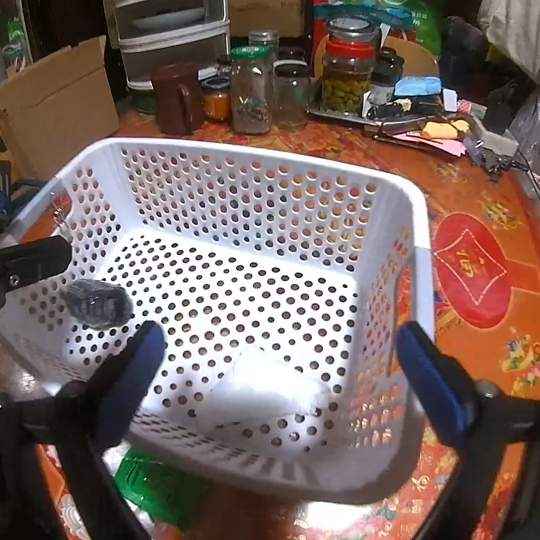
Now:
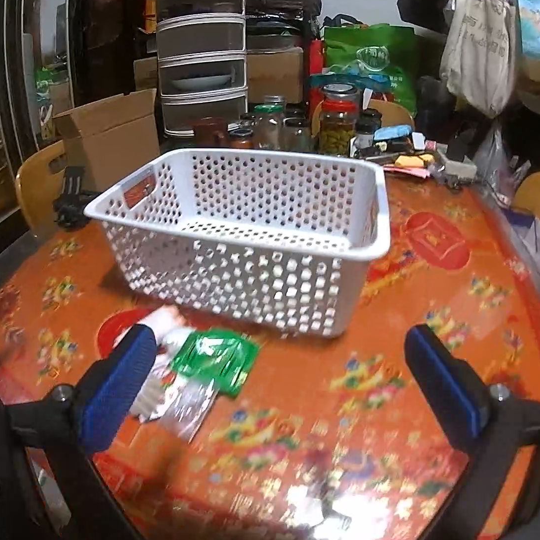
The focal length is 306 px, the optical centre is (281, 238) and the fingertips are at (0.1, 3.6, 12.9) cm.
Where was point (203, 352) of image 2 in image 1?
[144, 477]
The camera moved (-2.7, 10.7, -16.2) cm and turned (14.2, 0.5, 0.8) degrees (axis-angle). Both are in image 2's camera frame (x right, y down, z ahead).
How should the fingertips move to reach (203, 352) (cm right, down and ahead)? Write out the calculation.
Same point in image 1: (144, 477)
Lens distortion: too large to triangulate
Depth by eye ≈ 27.4 cm
Right of the camera ≈ -7.5 cm
Down from the camera ≈ 11.0 cm
Offset = (right, down, depth) − fingertips = (-7.5, 11.0, 27.4) − (0.1, 3.6, 12.9) = (-7.6, 7.4, 14.5) cm
Between the fingers? no
